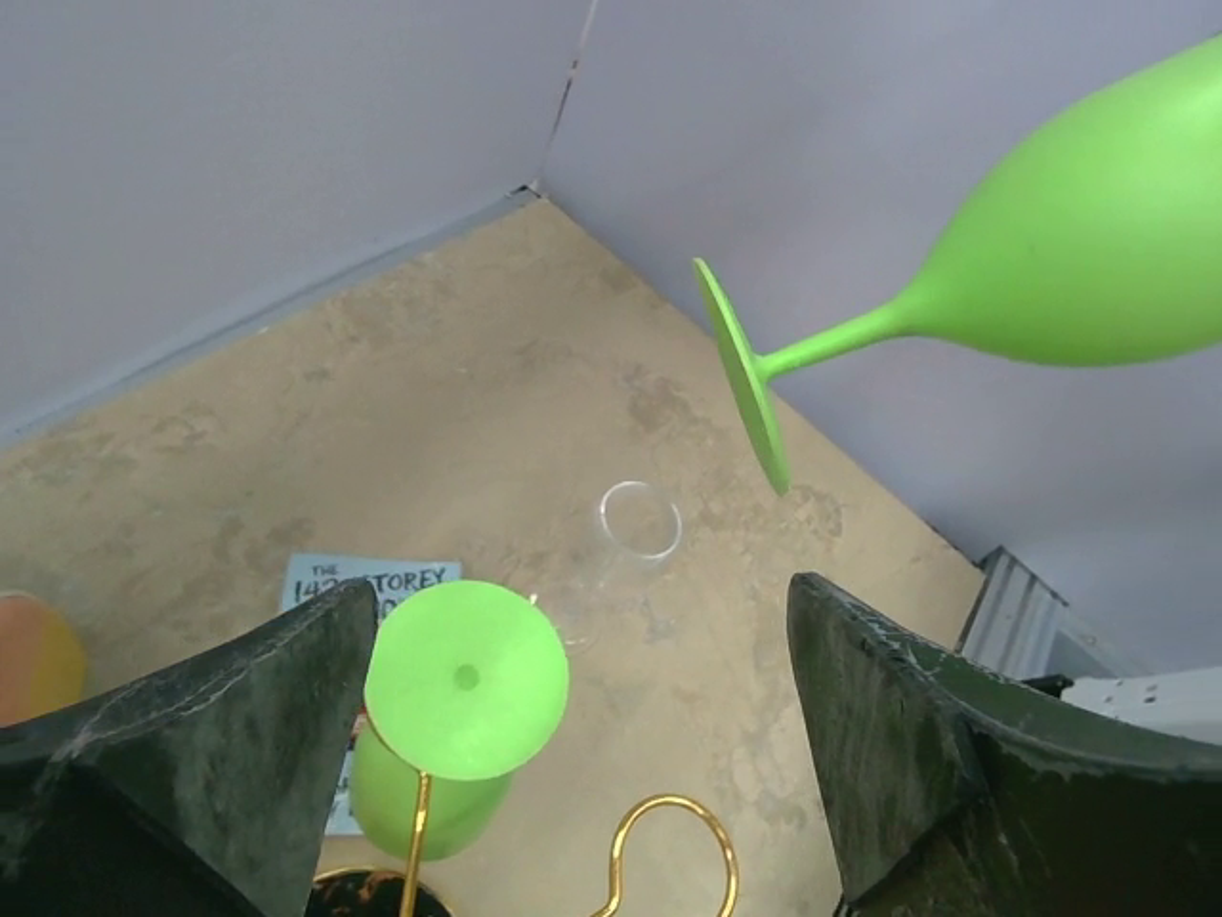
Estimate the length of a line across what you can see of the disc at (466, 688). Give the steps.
Physical span ≈ 7.3 cm
Edges: (446, 778), (490, 585)
Span in the image = √((490 - 446)² + (778 - 585)²) = 198 px
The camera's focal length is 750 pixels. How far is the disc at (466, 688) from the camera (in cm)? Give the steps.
Distance from the camera = focal length · physical span / span in the image = 750 · 7.3 / 198 = 27.7 cm
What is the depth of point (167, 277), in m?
0.598
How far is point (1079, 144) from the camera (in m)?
0.188
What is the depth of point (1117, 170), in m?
0.182
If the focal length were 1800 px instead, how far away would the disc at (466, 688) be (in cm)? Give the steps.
Distance from the camera = focal length · physical span / span in the image = 1800 · 7.3 / 198 = 66.4 cm
